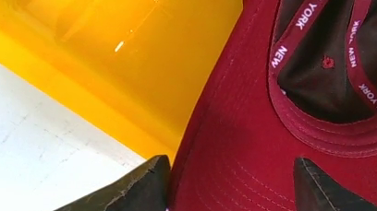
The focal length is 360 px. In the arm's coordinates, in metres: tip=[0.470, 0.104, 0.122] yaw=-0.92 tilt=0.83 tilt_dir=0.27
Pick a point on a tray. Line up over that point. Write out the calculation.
Tray: at (93, 2)
Spot straight below the gripper: (221, 159)
Gap right in the image ≈ -0.050 m
Gap up in the image ≈ 0.080 m
Image right, in the arm's axes = (cos(yaw), sin(yaw)) = (cos(-0.92), sin(-0.92)) = (0.606, -0.796)
Image up, in the arm's axes = (-sin(yaw), cos(yaw)) = (0.796, 0.606)
Move = gap right × image right + gap up × image up = -0.050 × (0.606, -0.796) + 0.080 × (0.796, 0.606) = (0.033, 0.088) m
New position = tip + move = (0.470, 0.104) + (0.033, 0.088) = (0.503, 0.192) m
Length of the move = √(0.033² + 0.088²) = 0.094 m
Lined up to begin with (within 0.02 m)? 0.094 ≥ 0.02, so no
